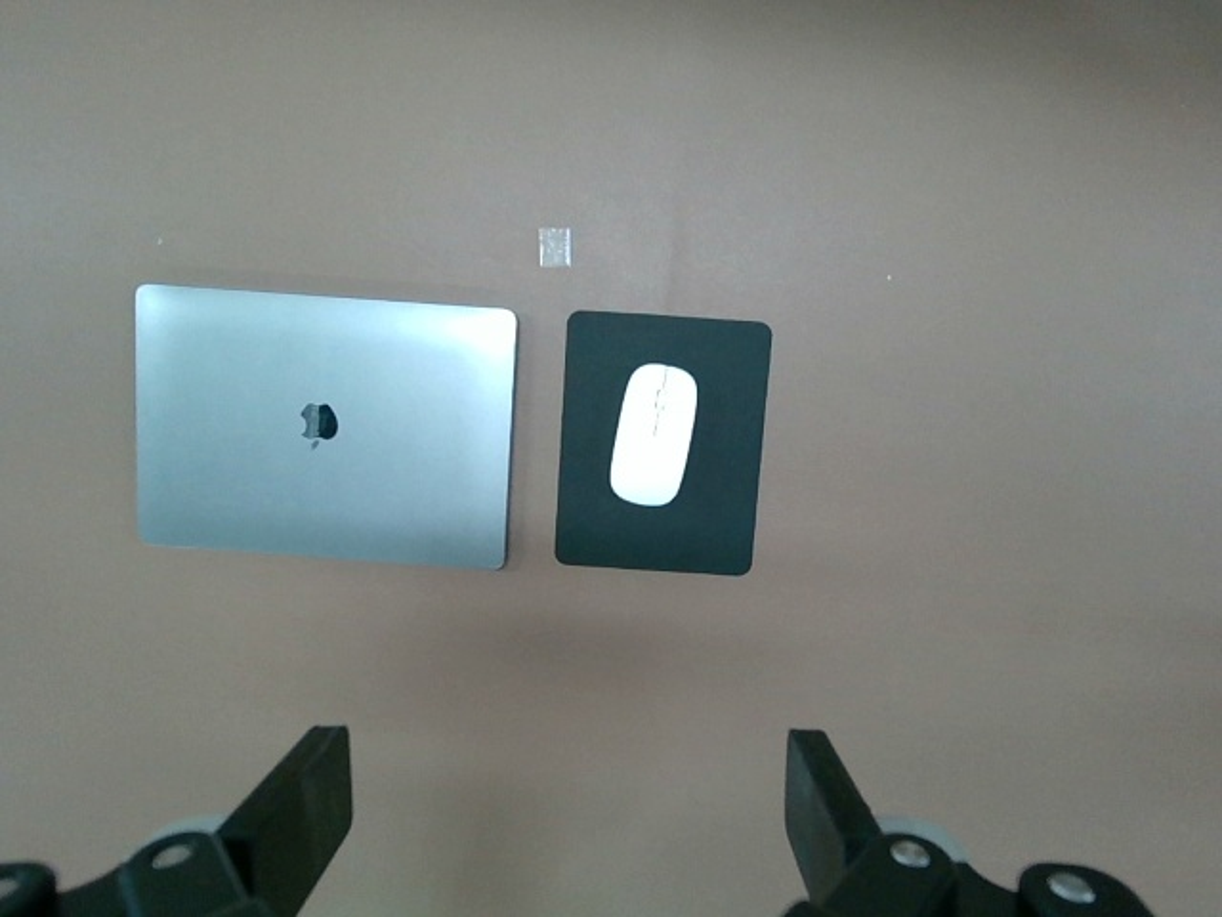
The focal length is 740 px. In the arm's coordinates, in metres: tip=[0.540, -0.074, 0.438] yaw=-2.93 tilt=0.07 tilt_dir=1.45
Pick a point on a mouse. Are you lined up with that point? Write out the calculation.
Mouse: pixel (655, 428)
Where the gripper would land: (616, 459)
Gap right in the picture ≈ 0.032 m
Gap up in the picture ≈ 0.024 m
Picture right, in the arm's axes = (cos(yaw), sin(yaw)) = (cos(-2.93), sin(-2.93)) = (-0.978, -0.210)
Picture up, in the arm's axes = (-sin(yaw), cos(yaw)) = (0.210, -0.978)
Move = gap right × picture right + gap up × picture up = 0.032 × (-0.978, -0.210) + 0.024 × (0.210, -0.978) = (-0.026, -0.030) m
New position = tip + move = (0.540, -0.074) + (-0.026, -0.030) = (0.514, -0.104) m
Distance to move = √((-0.026)² + (-0.030)²) = 0.040 m
Lined up (within 0.02 m)? 0.040 ≥ 0.02, so no
